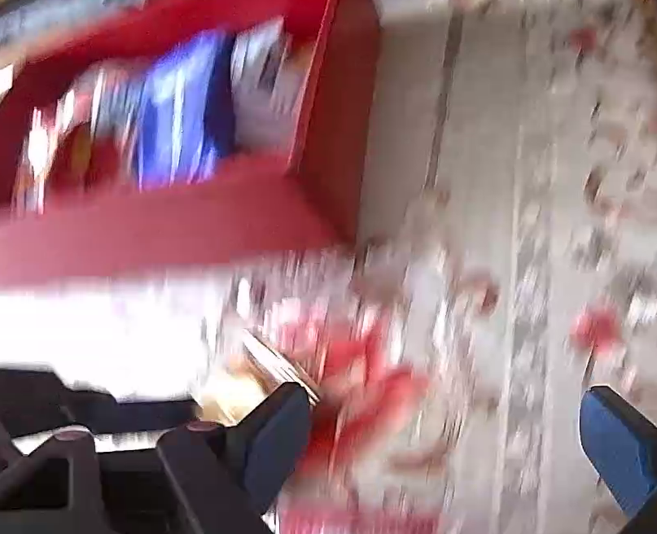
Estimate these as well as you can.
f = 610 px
- I'd like to know which is nearer the camera: the spot at (232, 60) or the spot at (417, 439).
- The spot at (417, 439)
- How far is the spot at (232, 60) located from the spot at (398, 440)?
- Approx. 0.205 m
- What's the distance from my viewpoint to the spot at (374, 147)?
- Approx. 0.316 m
- Report the depth difference of the spot at (457, 145) with respect to the spot at (398, 440).
- Approx. 0.064 m
- Who's farther from the camera here, the spot at (122, 203) or the spot at (108, 384)?
- The spot at (108, 384)
